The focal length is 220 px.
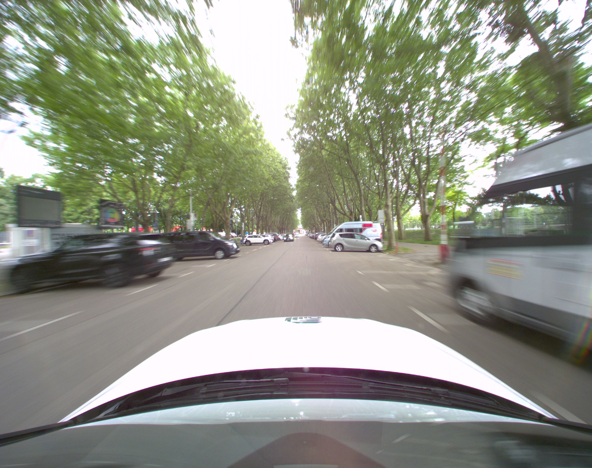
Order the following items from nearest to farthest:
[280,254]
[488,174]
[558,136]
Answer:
[558,136], [488,174], [280,254]

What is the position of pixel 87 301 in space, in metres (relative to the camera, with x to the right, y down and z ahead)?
(-5.46, 1.73, 5.69)

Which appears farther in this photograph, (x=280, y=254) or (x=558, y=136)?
(x=280, y=254)

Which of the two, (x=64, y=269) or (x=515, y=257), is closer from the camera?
(x=515, y=257)

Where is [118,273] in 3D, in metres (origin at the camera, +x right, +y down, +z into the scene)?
(-5.80, 1.28, 7.09)

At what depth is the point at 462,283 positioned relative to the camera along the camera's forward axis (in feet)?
13.3

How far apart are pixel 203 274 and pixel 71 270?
3869 millimetres

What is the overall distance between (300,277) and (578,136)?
22.0ft

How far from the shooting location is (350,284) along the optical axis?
21.5 ft

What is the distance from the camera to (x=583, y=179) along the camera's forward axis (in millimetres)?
2457

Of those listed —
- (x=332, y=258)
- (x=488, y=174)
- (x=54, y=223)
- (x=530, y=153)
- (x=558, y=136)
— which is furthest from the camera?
(x=54, y=223)

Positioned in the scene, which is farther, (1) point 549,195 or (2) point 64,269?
(2) point 64,269

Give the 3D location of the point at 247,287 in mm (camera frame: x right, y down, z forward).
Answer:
(-1527, 1561, 6401)

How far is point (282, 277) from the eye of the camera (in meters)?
7.84

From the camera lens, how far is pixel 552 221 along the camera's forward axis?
2.70 meters

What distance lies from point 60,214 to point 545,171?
26.8 metres

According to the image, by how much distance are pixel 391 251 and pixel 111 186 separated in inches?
1138

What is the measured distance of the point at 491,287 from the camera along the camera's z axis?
11.1ft

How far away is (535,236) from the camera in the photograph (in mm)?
2865

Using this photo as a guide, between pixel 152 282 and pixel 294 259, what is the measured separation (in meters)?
7.38

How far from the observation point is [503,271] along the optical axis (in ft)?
10.7

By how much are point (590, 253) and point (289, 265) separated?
30.3 ft

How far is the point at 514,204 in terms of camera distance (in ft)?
12.8
